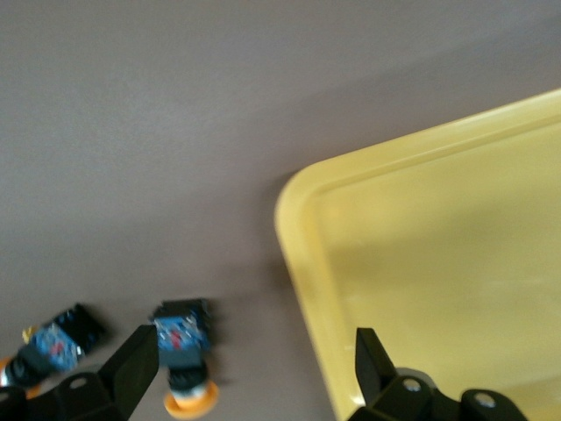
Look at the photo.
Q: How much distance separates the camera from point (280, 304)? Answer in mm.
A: Approximately 260 mm
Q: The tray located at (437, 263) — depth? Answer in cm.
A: Approximately 24.6 cm
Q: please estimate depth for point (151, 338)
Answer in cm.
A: Approximately 14.4 cm
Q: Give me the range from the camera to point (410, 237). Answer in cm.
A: Approximately 24.2 cm
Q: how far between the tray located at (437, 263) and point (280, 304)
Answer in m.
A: Approximately 0.121 m
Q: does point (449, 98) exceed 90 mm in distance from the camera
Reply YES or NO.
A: YES
